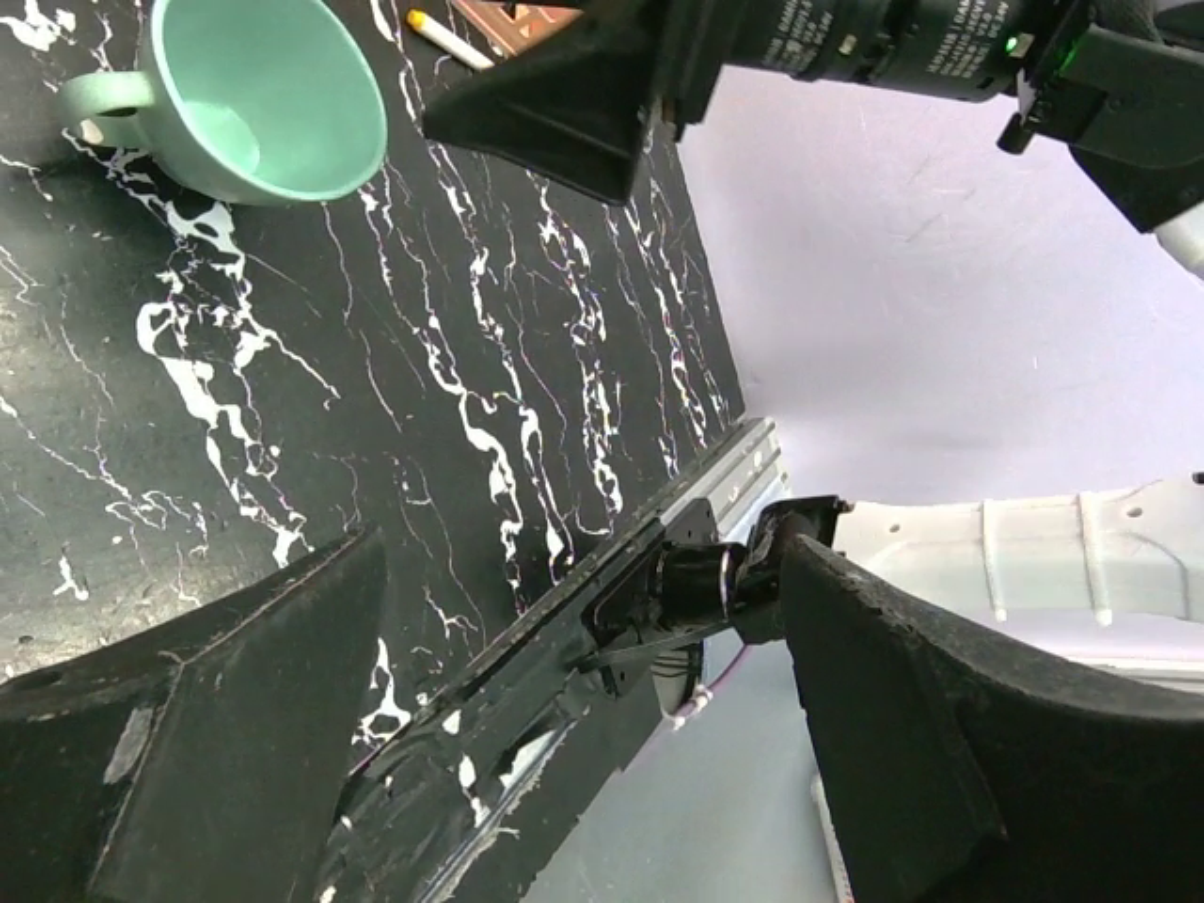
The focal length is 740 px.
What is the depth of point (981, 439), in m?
0.679
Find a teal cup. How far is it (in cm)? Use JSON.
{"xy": [249, 98], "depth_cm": 30.8}
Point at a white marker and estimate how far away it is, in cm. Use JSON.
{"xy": [441, 36], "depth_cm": 42.2}
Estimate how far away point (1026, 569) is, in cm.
39.3
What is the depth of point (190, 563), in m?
0.281
